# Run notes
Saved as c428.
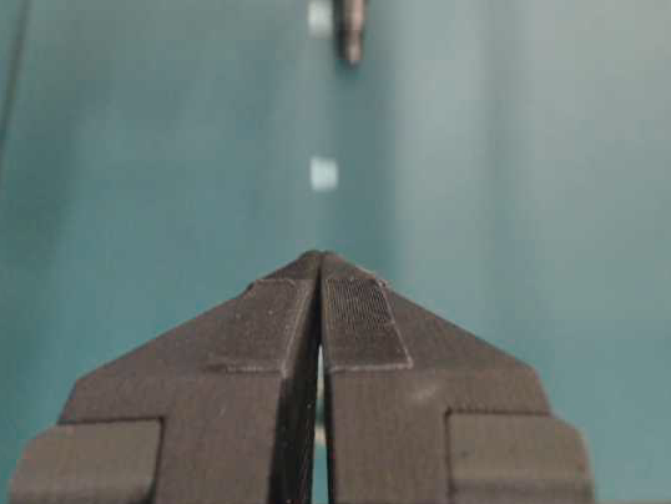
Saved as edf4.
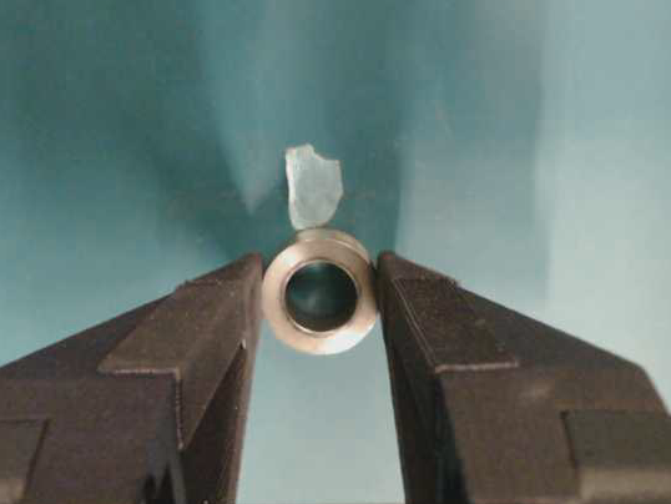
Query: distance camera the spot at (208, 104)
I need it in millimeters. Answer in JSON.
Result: {"estimate_mm": 149}
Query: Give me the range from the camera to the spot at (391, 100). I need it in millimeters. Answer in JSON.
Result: {"estimate_mm": 149}
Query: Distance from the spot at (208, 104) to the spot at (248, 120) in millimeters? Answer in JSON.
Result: {"estimate_mm": 8}
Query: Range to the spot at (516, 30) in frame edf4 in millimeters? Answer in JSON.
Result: {"estimate_mm": 147}
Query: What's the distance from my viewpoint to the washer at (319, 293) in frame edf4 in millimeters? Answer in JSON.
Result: {"estimate_mm": 167}
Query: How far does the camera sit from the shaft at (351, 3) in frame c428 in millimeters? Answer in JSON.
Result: {"estimate_mm": 375}
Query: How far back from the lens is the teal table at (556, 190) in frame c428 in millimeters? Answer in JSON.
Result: {"estimate_mm": 353}
